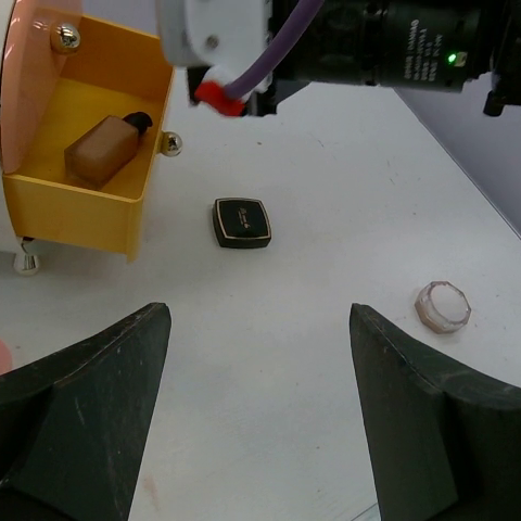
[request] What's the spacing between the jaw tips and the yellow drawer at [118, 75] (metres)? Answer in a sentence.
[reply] The gap between the jaw tips and the yellow drawer at [118, 75] is about 0.393m.
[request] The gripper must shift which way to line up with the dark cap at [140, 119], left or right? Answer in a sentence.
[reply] To bring the tool in line with the dark cap at [140, 119], nudge it left.
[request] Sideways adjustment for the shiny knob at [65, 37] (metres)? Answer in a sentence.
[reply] To be in line with the shiny knob at [65, 37], the fingertips should slide 0.148m to the left.
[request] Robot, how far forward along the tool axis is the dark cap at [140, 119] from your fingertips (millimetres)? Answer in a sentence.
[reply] Along the gripper's pointing direction, the dark cap at [140, 119] lies ahead of the fingertips by 284mm.
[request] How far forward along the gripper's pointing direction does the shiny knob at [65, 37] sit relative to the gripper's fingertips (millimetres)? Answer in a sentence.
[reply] Moving straight along its axis, the tool tip reaches the level of the shiny knob at [65, 37] after 240mm.
